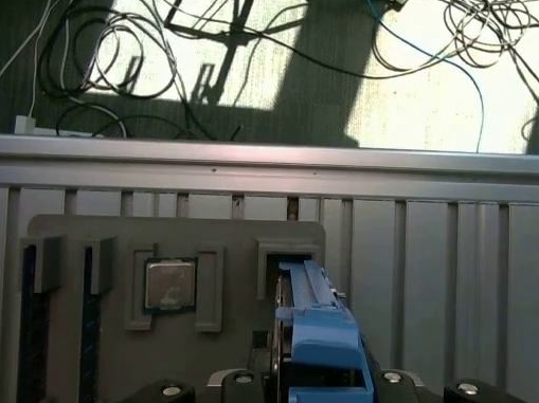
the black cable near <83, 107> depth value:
113 centimetres.
